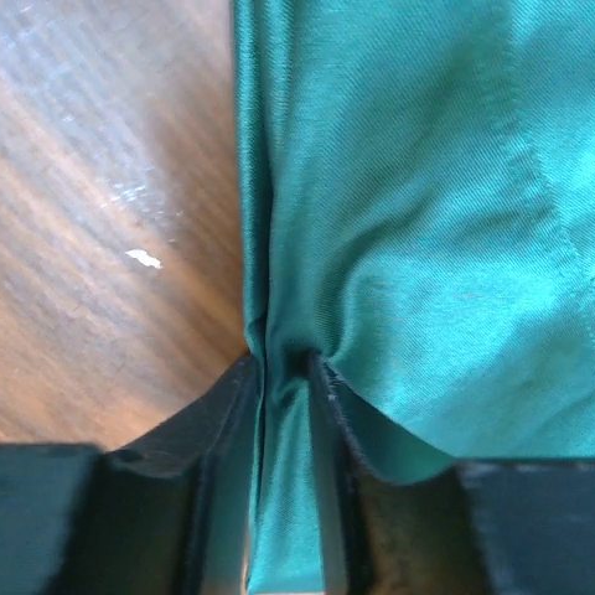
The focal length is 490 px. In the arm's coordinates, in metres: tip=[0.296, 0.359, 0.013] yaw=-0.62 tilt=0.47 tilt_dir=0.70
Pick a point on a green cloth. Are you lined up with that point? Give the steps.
Green cloth: pixel (454, 161)
Spot straight below the gripper: (279, 363)
Gap right in the picture ≈ 0.045 m
Gap up in the picture ≈ 0.059 m
Picture right, in the arm's axes = (cos(yaw), sin(yaw)) = (cos(-0.62), sin(-0.62)) = (0.814, -0.581)
Picture up, in the arm's axes = (-sin(yaw), cos(yaw)) = (0.581, 0.814)
Move = gap right × picture right + gap up × picture up = 0.045 × (0.814, -0.581) + 0.059 × (0.581, 0.814) = (0.071, 0.022) m
New position = tip + move = (0.296, 0.359) + (0.071, 0.022) = (0.367, 0.381) m
Length of the move = √(0.071² + 0.022²) = 0.074 m
Lined up (within 0.02 m)? 0.074 ≥ 0.02, so no
